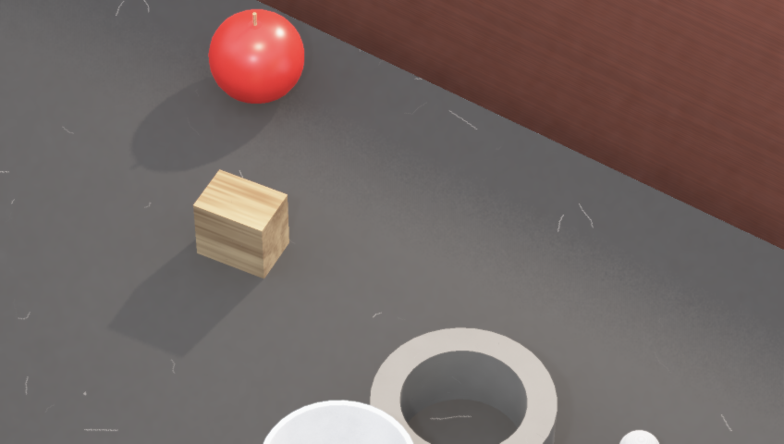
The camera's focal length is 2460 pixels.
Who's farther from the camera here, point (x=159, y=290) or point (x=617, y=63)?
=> point (x=617, y=63)
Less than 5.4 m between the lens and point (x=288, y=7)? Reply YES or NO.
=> YES
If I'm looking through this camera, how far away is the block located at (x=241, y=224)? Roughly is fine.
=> about 1.6 m
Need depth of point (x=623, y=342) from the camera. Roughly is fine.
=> about 1.6 m
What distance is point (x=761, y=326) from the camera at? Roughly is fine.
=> about 1.6 m
